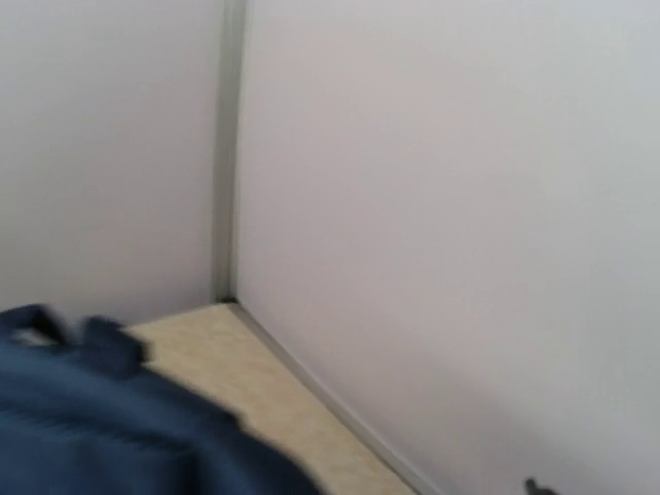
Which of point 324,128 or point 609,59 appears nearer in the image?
point 609,59

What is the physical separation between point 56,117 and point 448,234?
587 millimetres

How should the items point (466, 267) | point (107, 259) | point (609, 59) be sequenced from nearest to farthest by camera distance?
point (609, 59)
point (466, 267)
point (107, 259)

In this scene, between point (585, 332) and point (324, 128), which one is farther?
point (324, 128)

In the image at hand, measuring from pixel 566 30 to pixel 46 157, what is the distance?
0.715 meters

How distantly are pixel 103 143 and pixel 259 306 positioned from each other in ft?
1.313

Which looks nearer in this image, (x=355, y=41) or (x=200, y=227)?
(x=355, y=41)

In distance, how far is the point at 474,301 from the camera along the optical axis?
57.6cm

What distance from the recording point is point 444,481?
66.1 centimetres

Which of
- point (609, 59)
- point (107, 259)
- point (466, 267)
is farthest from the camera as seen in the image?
point (107, 259)

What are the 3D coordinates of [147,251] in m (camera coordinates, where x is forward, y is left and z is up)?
(0.926, 0.320, -0.006)

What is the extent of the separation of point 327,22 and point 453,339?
445 millimetres

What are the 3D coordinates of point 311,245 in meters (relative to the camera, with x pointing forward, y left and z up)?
(0.801, 0.020, 0.003)

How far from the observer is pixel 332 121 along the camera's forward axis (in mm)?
710

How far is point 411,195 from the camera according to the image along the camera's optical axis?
0.622 metres

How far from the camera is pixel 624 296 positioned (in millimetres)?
438

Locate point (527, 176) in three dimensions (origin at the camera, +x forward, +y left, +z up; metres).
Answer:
(0.498, -0.200, 0.070)

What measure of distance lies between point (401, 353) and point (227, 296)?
0.482 metres

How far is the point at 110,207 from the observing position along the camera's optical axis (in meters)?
0.844

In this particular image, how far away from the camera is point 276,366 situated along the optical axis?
2.830 feet

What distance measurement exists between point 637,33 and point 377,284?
43.3 centimetres

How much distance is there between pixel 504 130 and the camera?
1.661 ft

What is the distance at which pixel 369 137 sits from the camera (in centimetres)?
65.9
